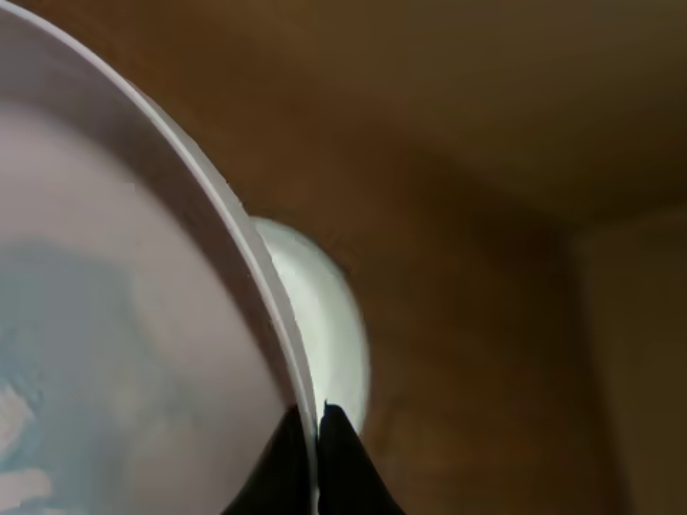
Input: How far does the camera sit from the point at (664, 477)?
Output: about 667 millimetres
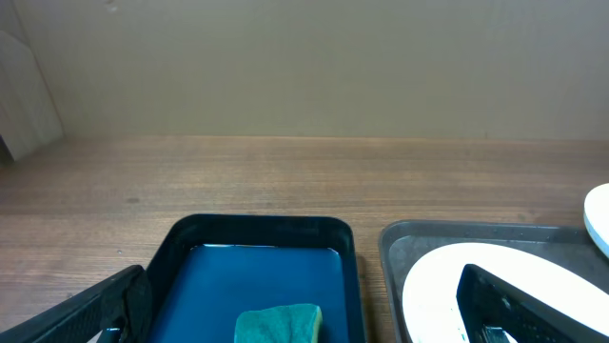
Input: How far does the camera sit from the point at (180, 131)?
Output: about 635 millimetres
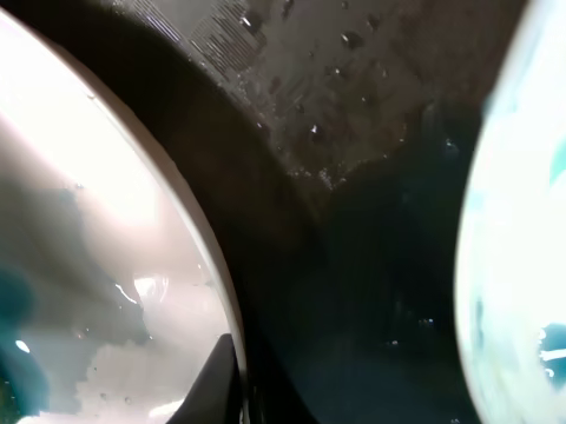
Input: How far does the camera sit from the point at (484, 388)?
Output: about 88 millimetres
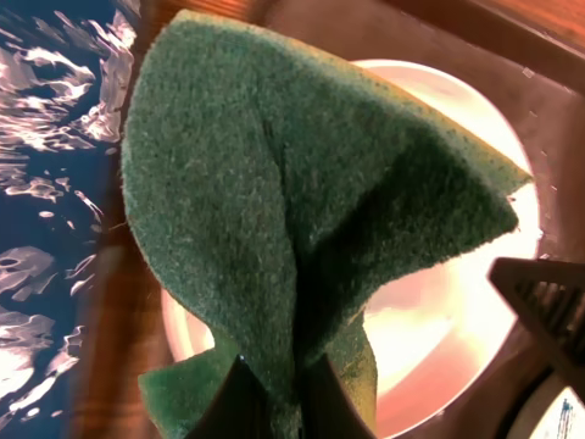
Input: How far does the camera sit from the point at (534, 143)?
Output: about 227 millimetres
